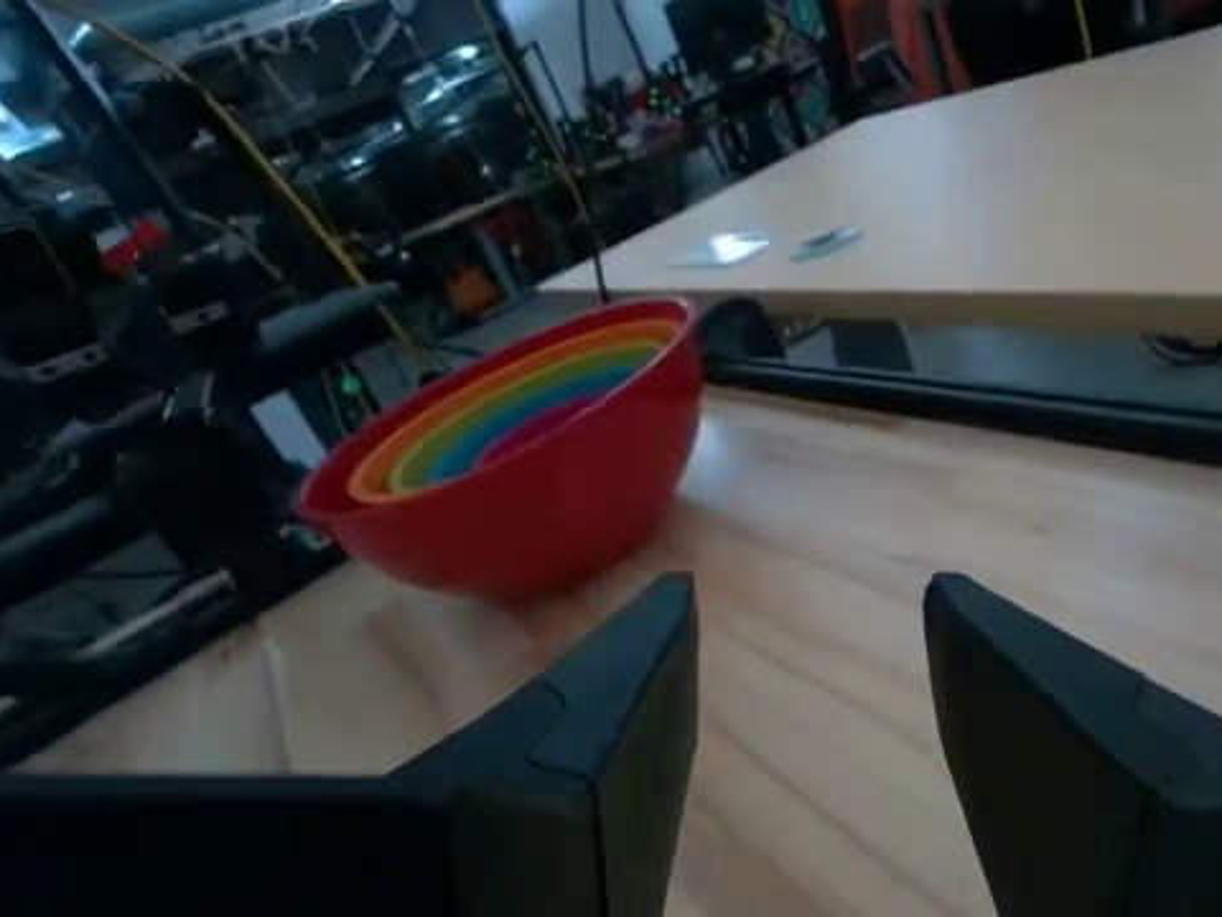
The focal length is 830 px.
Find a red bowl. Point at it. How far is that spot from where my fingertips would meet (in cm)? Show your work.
Where the fingertips would meet: at (811, 602), depth ~ 10.9 cm
Red bowl: at (510, 533), depth ~ 41.9 cm
Ahead = object depth - fingertip depth = 41.9 - 10.9 = 31.0 cm
Right of the fingertips ~ -12.2 cm
Down from the fingertips ~ 1.8 cm
Straight-line distance = sqrt(ahead**2 + right**2 + down**2) = sqrt(31.0**2 + (-12.2)**2 + 1.8**2) = 33.4 cm
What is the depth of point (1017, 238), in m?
0.624
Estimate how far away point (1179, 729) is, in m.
0.065
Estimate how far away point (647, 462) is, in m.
0.450
